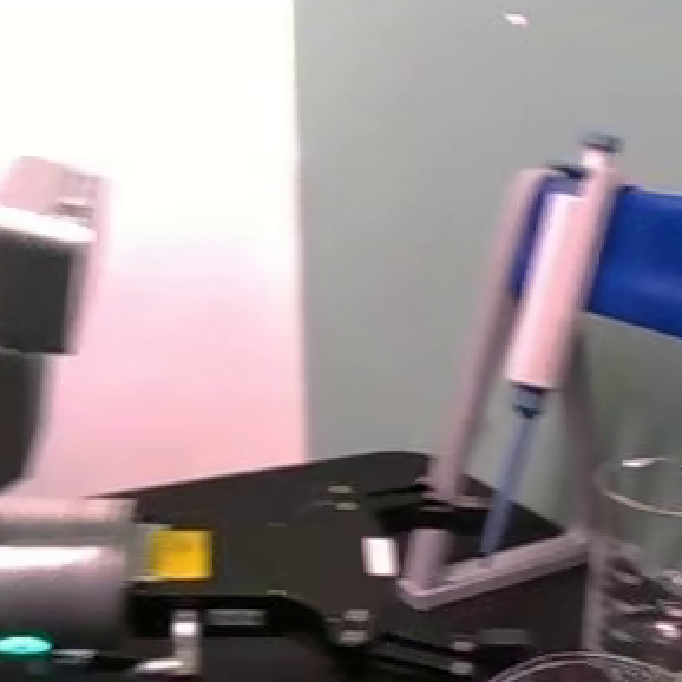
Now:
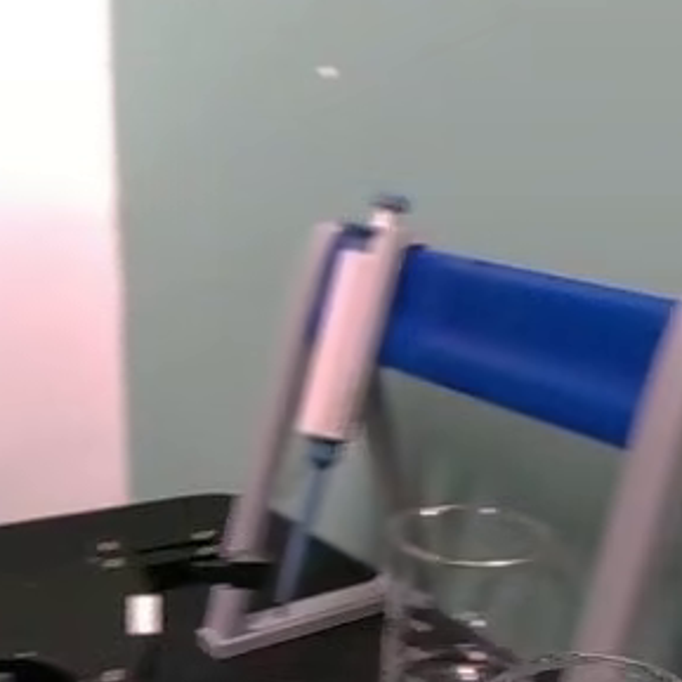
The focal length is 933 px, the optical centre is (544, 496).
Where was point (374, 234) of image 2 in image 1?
[585, 176]
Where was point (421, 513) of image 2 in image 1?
[624, 464]
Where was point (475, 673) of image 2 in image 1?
[675, 631]
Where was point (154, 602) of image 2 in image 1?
[388, 545]
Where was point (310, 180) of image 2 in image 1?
[497, 132]
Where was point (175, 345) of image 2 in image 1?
[356, 306]
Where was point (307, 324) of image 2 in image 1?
[513, 272]
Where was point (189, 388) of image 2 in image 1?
[370, 348]
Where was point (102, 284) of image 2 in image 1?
[285, 249]
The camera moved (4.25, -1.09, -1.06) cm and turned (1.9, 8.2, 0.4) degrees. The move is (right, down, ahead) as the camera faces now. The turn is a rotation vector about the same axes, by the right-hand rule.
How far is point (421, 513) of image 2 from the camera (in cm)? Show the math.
Match in image 1: (624, 464)
Lens distortion: small
With the camera's turn undone = (624, 464) rotated by (-1.9, -8.2, -0.4) degrees = (490, 495)
Parallax in x = 490 - 421 = 69 px
Pixels from centre = 490 - 544 = -54 px
Depth = (focal length × move right - pixels from centre × move ahead) / parallax = (933 × 4.25 - (-54) × (-1.06)) / 69 = (3965.25 - 57.24) / 69 = 3908.01 / 69 = 56.6 cm
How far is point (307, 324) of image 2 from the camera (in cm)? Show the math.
Match in image 1: (513, 272)
Lens distortion: small
With the camera's turn undone = (513, 272) rotated by (-1.9, -8.2, -0.4) degrees = (377, 302)
Parallax in x = 377 - 307 = 70 px
Pixels from centre = 377 - 544 = -167 px
Depth = (focal length × move right - pixels from centre × move ahead) / parallax = (933 × 4.25 - (-167) × (-1.06)) / 70 = (3965.25 - 177.02) / 70 = 3788.23 / 70 = 54.1 cm
